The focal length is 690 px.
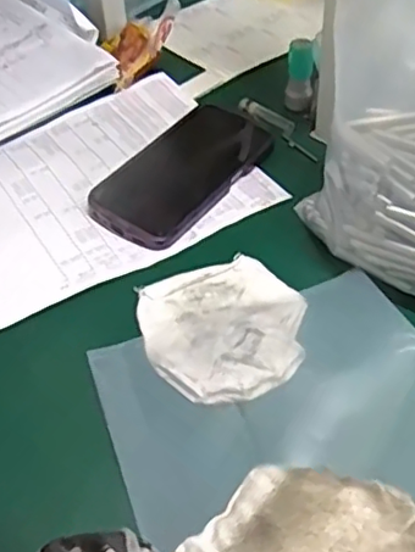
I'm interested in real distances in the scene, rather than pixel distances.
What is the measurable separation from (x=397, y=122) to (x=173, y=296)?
193 millimetres

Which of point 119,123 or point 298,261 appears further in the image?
point 119,123

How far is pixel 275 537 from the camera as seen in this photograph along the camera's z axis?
0.24m

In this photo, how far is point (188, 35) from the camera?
0.76 metres

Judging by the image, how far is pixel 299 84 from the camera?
636 mm

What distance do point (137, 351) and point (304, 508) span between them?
0.22 metres

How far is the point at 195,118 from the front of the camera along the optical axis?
0.62 m

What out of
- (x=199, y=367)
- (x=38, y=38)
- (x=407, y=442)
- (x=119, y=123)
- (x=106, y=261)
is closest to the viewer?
(x=407, y=442)

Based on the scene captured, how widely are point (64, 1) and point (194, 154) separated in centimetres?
26.3

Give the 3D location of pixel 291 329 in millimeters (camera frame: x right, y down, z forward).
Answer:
(55, 36, 452)

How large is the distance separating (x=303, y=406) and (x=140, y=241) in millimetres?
196

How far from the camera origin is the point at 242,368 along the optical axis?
42.0 cm

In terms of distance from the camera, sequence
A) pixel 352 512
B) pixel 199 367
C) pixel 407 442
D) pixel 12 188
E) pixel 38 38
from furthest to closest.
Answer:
pixel 38 38
pixel 12 188
pixel 199 367
pixel 407 442
pixel 352 512

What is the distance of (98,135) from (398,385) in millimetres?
377

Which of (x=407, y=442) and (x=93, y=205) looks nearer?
(x=407, y=442)

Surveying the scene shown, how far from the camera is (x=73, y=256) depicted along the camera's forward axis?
1.697 feet

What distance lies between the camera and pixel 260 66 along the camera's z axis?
71.5cm

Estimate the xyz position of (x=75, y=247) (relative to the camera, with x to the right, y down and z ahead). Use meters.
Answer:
(-0.100, -0.021, 0.523)

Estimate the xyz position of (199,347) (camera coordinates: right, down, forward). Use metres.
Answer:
(-0.005, 0.047, 0.442)

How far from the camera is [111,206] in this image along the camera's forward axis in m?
0.54

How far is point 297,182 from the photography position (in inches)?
22.93

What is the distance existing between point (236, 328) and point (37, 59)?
401 millimetres
